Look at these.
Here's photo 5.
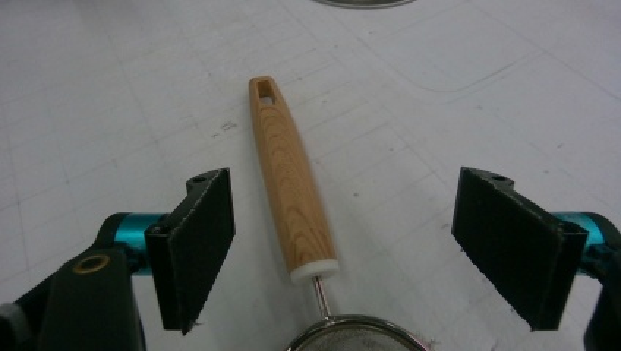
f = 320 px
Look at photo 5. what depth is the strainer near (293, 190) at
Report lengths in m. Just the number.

0.140

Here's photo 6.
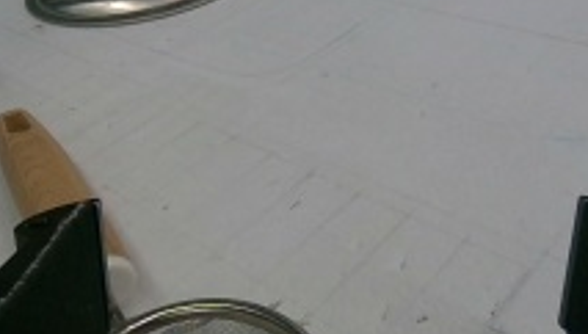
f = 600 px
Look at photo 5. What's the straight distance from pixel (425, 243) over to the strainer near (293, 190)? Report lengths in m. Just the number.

0.067

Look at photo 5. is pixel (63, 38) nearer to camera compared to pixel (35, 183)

No

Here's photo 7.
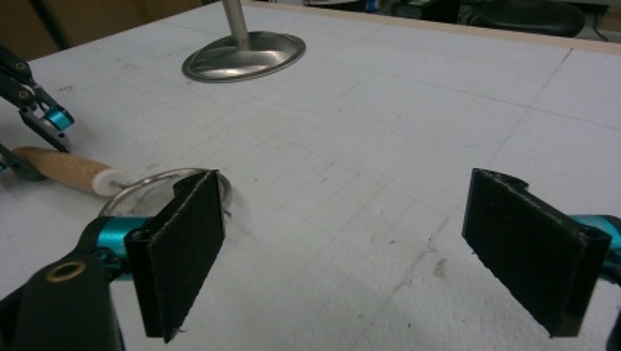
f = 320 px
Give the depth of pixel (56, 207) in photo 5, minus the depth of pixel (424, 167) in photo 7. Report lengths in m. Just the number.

-0.038

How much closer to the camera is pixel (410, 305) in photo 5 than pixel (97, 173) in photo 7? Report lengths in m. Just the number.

0.067

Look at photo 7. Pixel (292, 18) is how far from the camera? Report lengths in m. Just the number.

0.488

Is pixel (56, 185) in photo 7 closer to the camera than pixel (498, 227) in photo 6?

No

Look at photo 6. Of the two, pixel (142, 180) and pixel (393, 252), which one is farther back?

pixel (142, 180)

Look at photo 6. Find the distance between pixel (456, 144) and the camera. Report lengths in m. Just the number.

0.217

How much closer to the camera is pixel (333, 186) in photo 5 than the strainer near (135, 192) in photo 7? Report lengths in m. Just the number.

0.046

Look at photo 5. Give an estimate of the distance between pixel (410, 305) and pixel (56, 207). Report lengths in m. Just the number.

0.178

